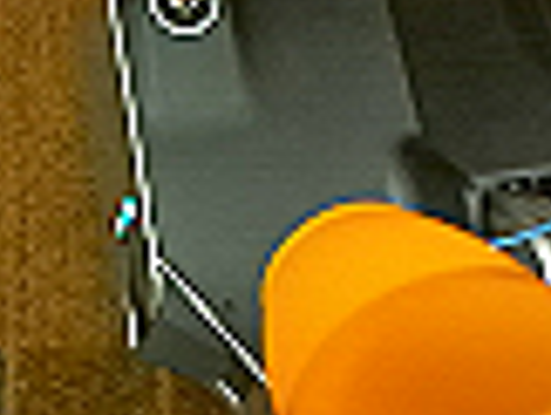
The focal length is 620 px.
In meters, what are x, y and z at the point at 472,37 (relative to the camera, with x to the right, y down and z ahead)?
(0.168, -0.148, 0.566)

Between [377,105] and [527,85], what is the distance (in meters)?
0.162

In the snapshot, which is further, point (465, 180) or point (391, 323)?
point (465, 180)

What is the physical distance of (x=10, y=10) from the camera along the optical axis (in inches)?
26.69

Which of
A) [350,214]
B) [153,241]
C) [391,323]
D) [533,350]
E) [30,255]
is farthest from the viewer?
[30,255]

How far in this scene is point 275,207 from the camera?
0.438 m

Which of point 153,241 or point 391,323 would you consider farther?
point 153,241

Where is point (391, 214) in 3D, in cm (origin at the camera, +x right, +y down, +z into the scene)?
(3.3, 0.2, 18.6)

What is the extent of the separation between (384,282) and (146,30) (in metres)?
0.346

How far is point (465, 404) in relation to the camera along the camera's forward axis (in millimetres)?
108

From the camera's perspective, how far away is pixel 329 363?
13.8 centimetres

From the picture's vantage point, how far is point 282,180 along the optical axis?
1.460 feet

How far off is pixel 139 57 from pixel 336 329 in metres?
0.340

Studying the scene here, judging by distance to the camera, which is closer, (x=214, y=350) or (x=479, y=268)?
(x=479, y=268)

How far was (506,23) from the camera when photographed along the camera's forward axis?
22.83 inches

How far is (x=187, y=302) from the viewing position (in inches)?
16.25

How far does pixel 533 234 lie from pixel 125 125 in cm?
27.0

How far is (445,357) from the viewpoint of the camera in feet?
0.394

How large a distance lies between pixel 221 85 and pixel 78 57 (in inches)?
12.61

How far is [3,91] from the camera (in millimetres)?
668

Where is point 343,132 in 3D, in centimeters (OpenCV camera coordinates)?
(4.9, -5.5, 46.8)

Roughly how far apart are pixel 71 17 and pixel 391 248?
2.119 feet

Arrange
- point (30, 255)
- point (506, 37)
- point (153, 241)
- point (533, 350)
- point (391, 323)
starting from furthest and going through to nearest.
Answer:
point (30, 255) > point (506, 37) > point (153, 241) > point (391, 323) > point (533, 350)
